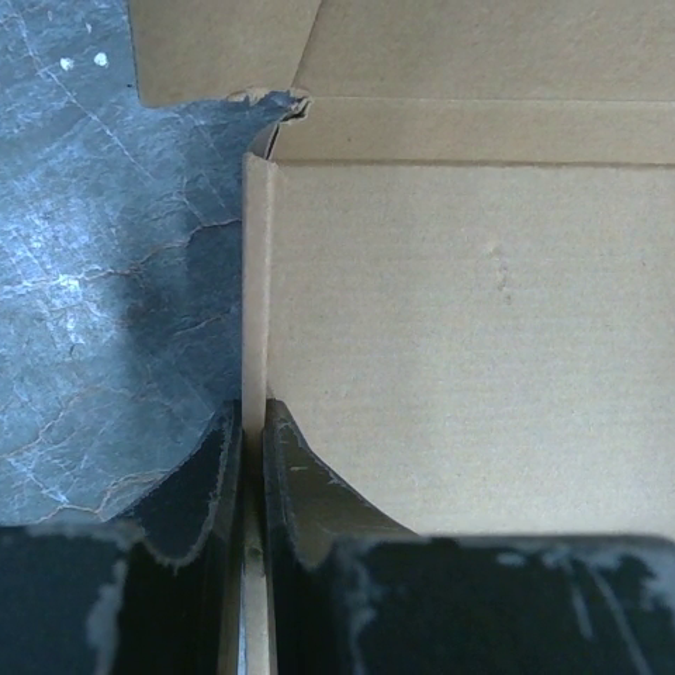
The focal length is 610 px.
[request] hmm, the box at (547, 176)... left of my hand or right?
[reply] right
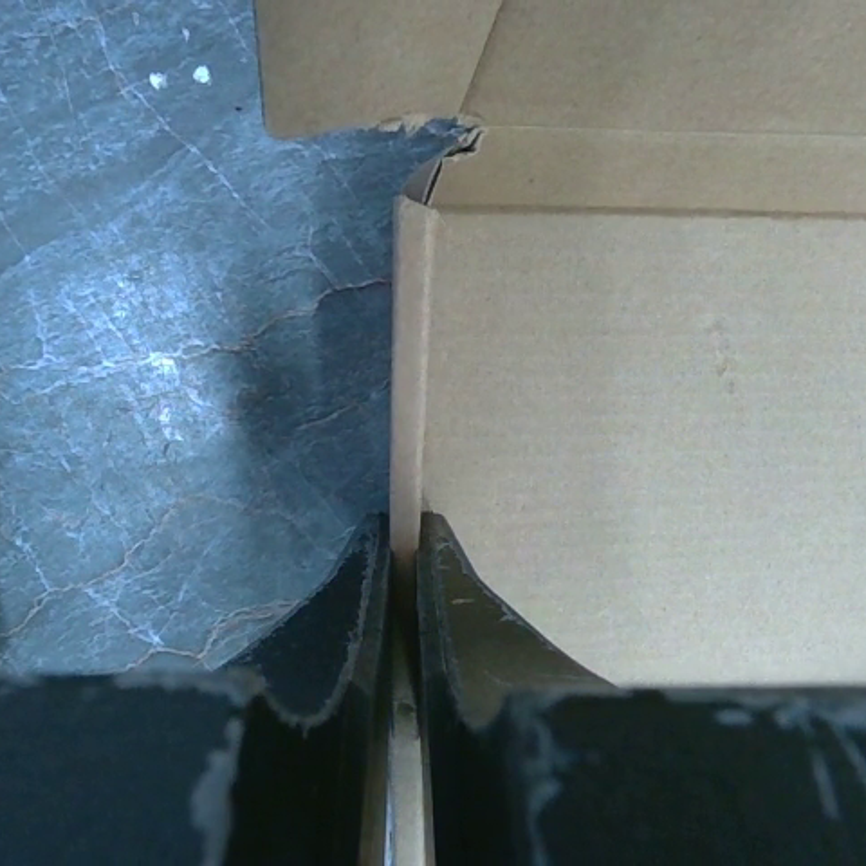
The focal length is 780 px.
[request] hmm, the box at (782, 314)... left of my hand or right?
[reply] right
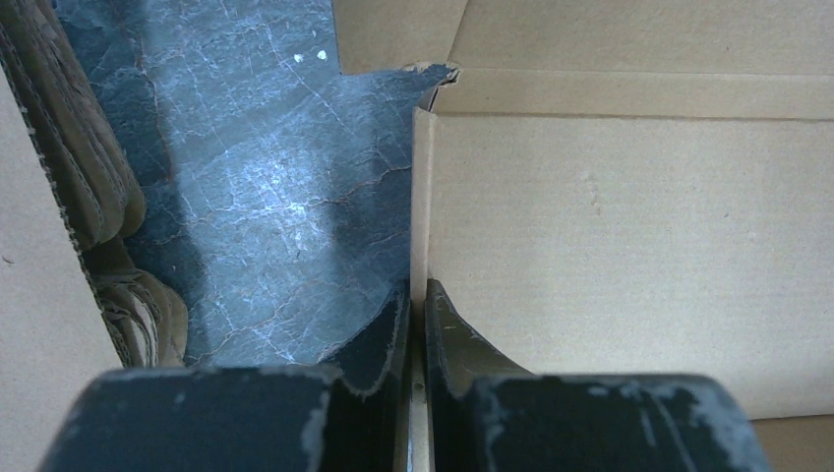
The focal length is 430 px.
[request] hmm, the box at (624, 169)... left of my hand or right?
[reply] right
